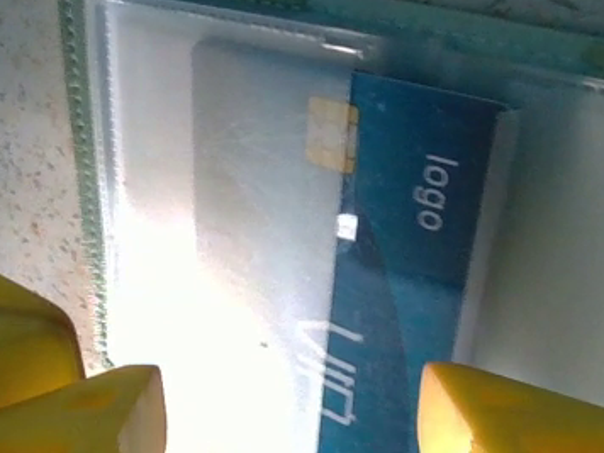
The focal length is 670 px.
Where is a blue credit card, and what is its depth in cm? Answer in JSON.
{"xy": [416, 182], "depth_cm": 9.5}
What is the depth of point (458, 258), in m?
0.095
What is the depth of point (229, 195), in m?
0.119
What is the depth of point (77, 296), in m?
0.183
